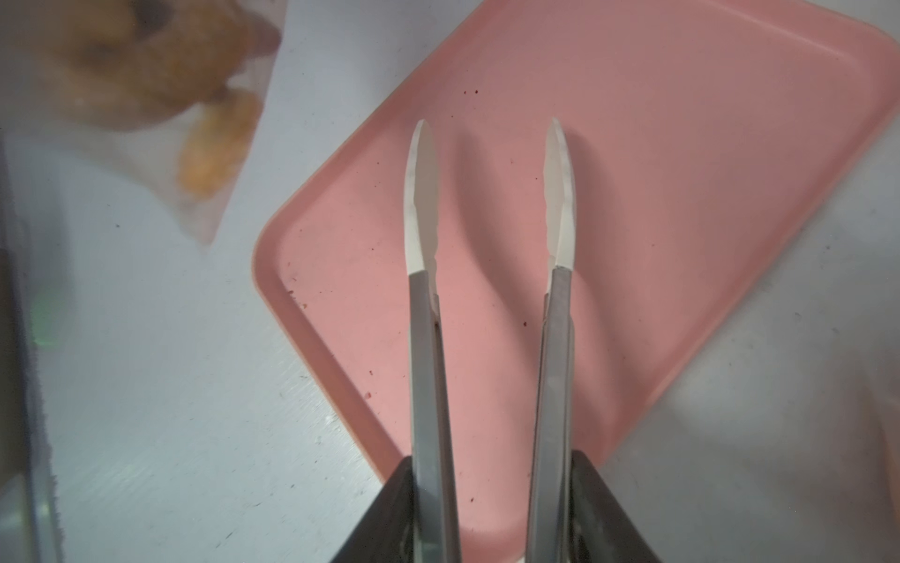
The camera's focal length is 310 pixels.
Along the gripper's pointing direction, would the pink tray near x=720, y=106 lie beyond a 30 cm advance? no
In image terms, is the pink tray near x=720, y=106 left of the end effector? no
